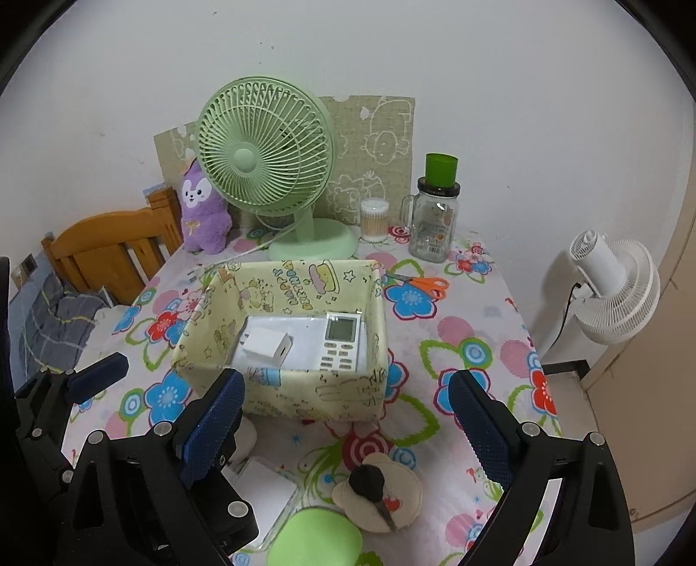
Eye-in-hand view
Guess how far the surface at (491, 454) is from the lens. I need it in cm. approximately 6.8 cm
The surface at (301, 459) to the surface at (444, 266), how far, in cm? approximately 38.3 cm
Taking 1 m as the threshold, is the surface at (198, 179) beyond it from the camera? no
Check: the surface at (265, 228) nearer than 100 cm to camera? yes
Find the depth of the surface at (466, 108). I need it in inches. approximately 15.2 in
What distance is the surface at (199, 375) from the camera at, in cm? approximately 20.3 cm
